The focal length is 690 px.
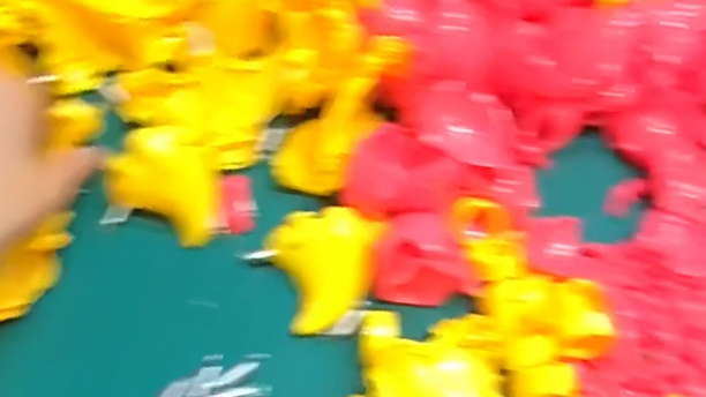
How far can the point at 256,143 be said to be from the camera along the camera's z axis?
377 mm

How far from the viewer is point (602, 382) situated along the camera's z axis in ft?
1.068

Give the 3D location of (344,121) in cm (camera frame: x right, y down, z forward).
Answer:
(-0.4, -4.0, 35.9)

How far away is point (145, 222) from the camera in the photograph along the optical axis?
36.8cm

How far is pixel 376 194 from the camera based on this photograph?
34.0cm

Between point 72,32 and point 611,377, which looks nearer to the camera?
point 611,377

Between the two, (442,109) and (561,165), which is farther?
(561,165)

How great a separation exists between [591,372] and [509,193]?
0.330ft

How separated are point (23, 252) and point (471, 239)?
22.3 centimetres

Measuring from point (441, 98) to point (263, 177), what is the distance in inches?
4.12

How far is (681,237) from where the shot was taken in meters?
0.360

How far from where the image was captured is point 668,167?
376 mm

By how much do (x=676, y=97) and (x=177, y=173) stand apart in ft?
0.922

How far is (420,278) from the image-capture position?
1.070ft

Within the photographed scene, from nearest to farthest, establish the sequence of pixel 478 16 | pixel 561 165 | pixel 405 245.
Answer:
pixel 405 245 → pixel 478 16 → pixel 561 165

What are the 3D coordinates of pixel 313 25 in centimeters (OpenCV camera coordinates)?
(-2.1, -9.1, 36.5)

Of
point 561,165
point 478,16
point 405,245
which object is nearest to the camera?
point 405,245

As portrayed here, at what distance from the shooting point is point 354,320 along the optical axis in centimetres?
33.7

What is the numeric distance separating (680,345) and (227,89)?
0.262 m

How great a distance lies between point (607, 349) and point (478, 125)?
12.4 centimetres

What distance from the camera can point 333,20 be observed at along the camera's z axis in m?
0.359

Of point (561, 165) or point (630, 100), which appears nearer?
point (630, 100)

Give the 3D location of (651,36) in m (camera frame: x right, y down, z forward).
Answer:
(0.153, -0.083, 0.355)
